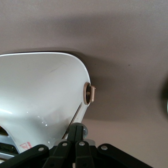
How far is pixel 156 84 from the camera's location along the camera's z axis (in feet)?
0.788

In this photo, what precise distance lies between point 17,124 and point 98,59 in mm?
170

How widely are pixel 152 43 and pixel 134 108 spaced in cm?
13.3

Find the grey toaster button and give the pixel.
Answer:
[85,131]

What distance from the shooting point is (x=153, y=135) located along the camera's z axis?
0.984 ft

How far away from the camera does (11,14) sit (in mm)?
252

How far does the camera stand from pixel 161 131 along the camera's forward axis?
0.289 m

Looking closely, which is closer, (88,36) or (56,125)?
(56,125)

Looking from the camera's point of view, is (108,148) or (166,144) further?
(166,144)

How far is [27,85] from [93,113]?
196 millimetres

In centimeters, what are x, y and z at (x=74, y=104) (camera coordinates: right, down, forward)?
(-1.3, 2.8, 19.0)

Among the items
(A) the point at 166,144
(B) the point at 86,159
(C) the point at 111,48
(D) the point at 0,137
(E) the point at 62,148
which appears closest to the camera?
(B) the point at 86,159

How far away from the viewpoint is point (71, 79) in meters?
0.198

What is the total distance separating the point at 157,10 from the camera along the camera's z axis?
18.9 centimetres

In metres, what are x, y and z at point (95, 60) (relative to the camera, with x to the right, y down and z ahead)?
(0.022, -0.043, 0.251)

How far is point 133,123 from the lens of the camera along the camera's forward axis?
0.299 meters

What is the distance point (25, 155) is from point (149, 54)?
0.716 ft

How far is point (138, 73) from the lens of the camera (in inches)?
9.46

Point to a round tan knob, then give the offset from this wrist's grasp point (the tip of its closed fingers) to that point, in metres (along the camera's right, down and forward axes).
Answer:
(89, 94), offset (0.016, -0.035, 0.083)
